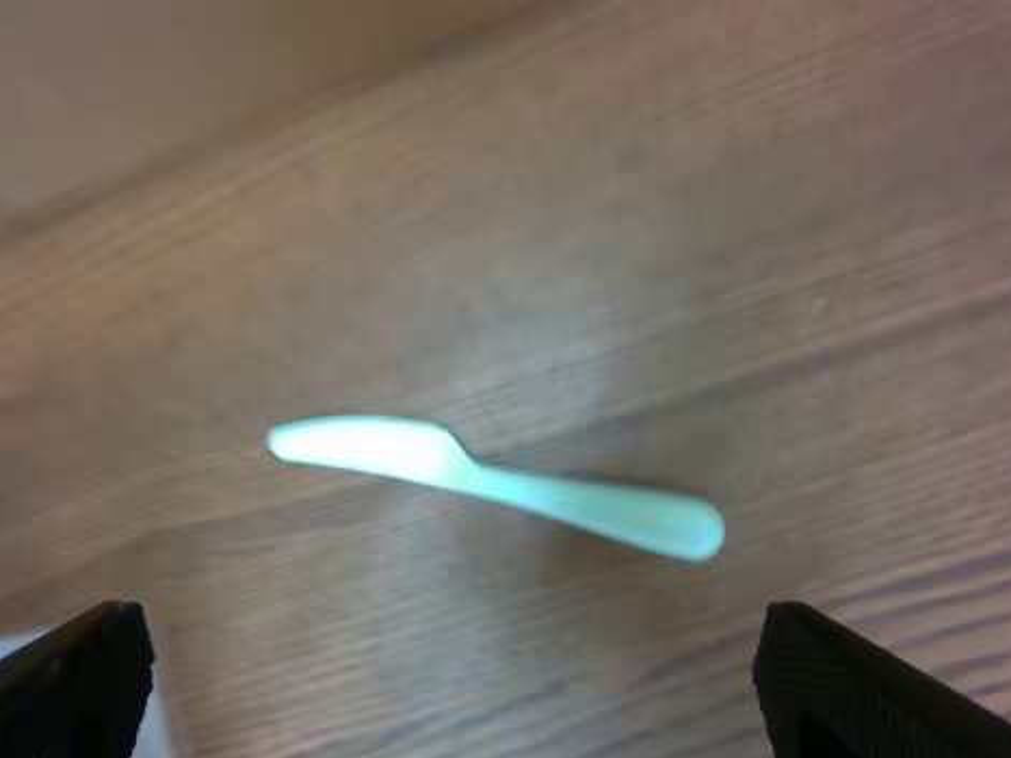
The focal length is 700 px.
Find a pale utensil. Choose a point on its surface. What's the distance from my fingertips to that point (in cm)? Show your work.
Where the fingertips would meet: at (440, 644), depth ≈ 9.5 cm
Pale utensil: at (657, 520), depth ≈ 26.3 cm
Ahead = object depth - fingertip depth = 26.3 - 9.5 = 16.8 cm
Right of the fingertips ≈ 8.1 cm
Down from the fingertips ≈ 1.5 cm
Distance = √(ahead² + right² + down²) = √(16.8² + 8.1² + 1.5²) = 18.7 cm
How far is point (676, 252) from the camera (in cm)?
27.4
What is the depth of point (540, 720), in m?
0.26
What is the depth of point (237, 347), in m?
0.30
